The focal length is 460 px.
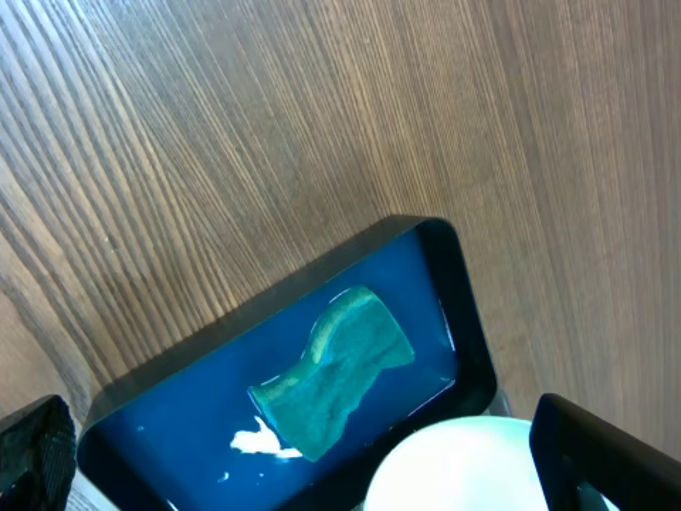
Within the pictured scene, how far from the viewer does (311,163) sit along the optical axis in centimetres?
29.5

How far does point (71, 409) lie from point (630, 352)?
21.83 inches

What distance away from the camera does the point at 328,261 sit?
0.31m

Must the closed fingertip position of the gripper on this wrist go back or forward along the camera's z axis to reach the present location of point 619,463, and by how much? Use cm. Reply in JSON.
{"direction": "back", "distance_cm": 2.2}

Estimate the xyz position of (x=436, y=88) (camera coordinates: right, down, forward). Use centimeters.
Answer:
(6.5, -11.5, 32.3)

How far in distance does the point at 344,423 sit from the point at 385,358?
0.184 ft

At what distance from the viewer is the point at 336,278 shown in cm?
32.3

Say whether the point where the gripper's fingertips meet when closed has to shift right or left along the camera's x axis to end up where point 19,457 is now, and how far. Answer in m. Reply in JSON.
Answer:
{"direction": "left", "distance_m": 0.047}

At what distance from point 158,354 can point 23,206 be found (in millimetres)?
117

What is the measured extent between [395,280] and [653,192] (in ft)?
0.98

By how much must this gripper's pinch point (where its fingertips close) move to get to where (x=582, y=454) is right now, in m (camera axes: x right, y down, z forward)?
(0.050, 0.000, -0.013)

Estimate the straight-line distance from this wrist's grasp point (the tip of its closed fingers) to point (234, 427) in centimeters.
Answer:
25.3

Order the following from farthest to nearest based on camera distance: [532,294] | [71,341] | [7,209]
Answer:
[532,294] → [71,341] → [7,209]

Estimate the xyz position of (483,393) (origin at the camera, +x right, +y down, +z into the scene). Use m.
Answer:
(0.115, 0.113, 0.384)

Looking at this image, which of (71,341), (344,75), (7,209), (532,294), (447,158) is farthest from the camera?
(532,294)

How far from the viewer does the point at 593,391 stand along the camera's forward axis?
524mm

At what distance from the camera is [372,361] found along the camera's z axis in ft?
1.06

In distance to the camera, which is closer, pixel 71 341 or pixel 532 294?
pixel 71 341

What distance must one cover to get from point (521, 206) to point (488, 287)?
0.07m

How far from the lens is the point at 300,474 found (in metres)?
0.36

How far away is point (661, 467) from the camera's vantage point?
6.8 centimetres

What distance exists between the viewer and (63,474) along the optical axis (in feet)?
0.29

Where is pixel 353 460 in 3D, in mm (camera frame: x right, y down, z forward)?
(10, 168, 377)

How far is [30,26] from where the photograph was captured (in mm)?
209

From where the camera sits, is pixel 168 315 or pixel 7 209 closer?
pixel 7 209

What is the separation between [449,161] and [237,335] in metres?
0.20

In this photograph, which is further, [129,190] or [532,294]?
[532,294]
